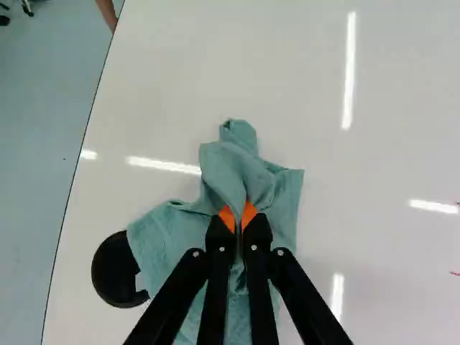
### What is the longest measurement of the black disc? Answer in a sentence.
A ruler laid along the black disc would read about 8 cm.

### What's the actual width across the black disc? Answer in a sentence.
Side to side, the width of the black disc is about 6 cm.

### Please compute the straight-line distance between the white table and the black disc. Answer in a sentence.
The 3D distance between the white table and the black disc comes to 35 cm.

### the depth at the white table? Answer in a sentence.
The camera is separated from the white table by 25 cm.

